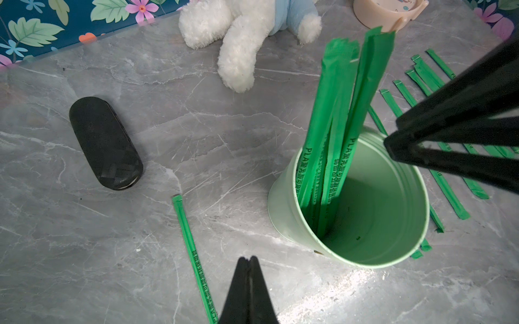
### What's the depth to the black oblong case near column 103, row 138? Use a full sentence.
The distance between the lens and the black oblong case near column 103, row 138 is 27.1 cm.

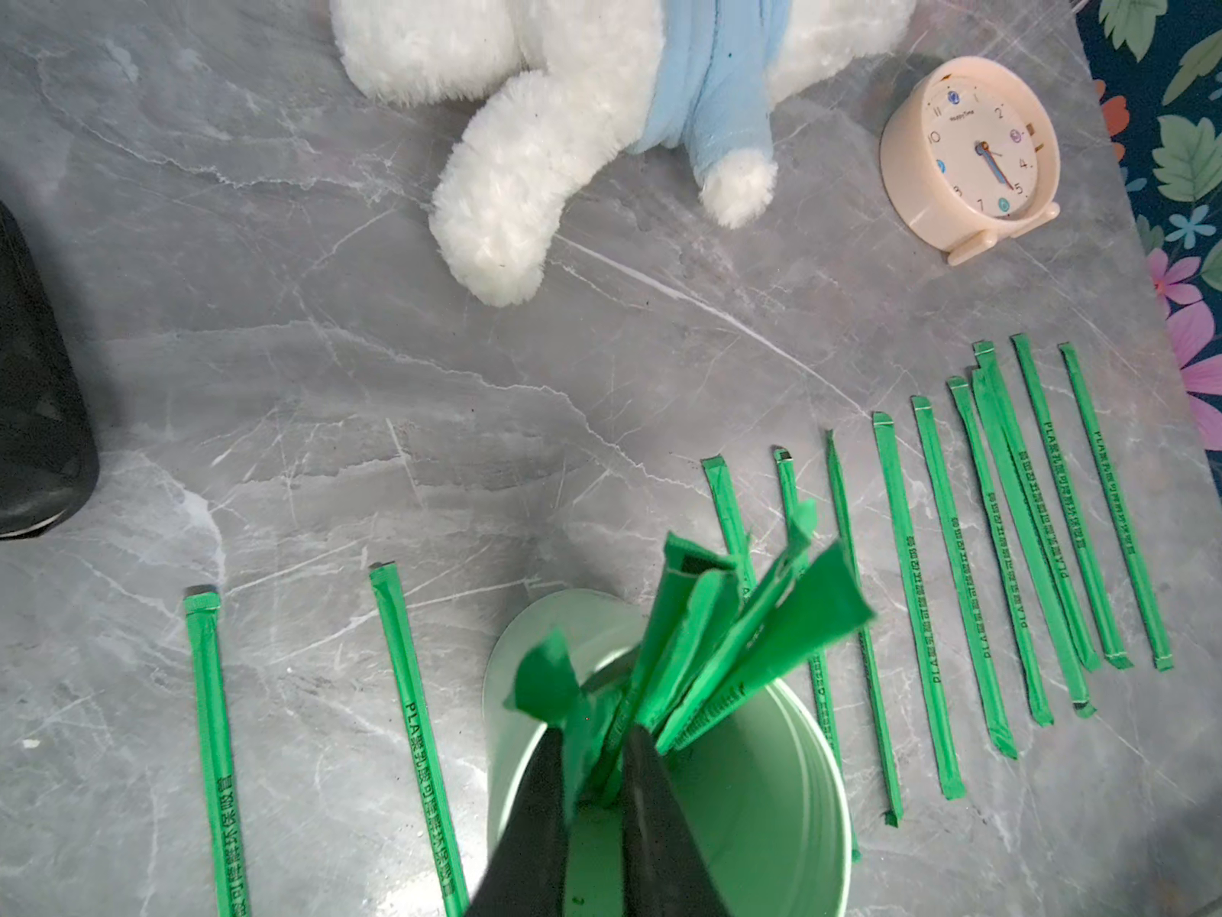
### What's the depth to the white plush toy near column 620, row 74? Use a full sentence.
The distance between the lens and the white plush toy near column 620, row 74 is 25.0 cm.

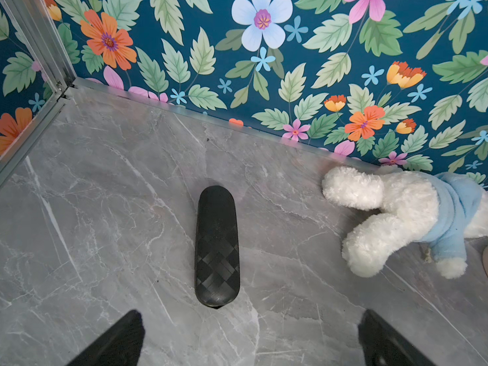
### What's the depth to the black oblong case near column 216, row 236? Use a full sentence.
The distance between the lens and the black oblong case near column 216, row 236 is 31.2 cm.

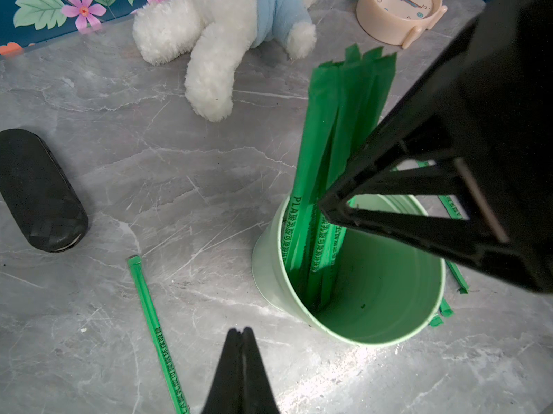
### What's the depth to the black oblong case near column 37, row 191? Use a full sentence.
The distance between the lens and the black oblong case near column 37, row 191 is 25.9 cm.

